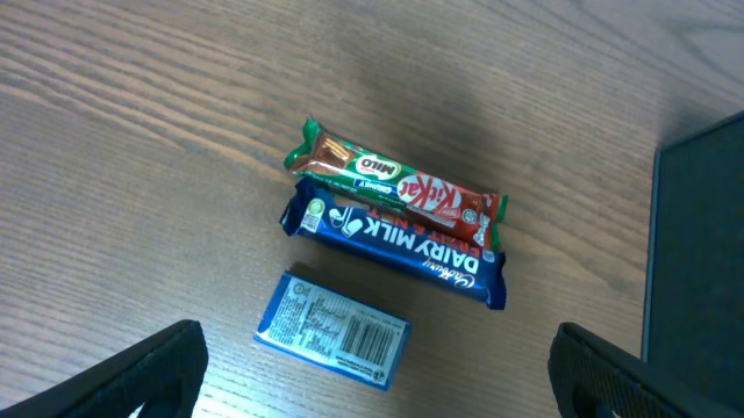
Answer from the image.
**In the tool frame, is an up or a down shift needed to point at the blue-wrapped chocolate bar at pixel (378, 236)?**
Down.

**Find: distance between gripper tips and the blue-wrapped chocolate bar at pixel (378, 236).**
12.8 centimeters.

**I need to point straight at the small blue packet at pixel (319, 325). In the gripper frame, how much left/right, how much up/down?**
2.9 centimeters left and 7.1 centimeters down.

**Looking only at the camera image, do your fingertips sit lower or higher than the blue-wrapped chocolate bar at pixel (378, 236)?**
Lower.

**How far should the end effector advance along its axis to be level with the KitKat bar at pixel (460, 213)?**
13.6 centimeters.

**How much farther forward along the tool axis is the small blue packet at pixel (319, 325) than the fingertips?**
8.1 centimeters.

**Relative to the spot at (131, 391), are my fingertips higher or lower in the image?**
Higher.

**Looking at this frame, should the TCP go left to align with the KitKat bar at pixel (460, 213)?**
Nope.

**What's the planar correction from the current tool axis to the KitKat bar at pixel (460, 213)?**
5.3 centimeters right and 3.2 centimeters down.

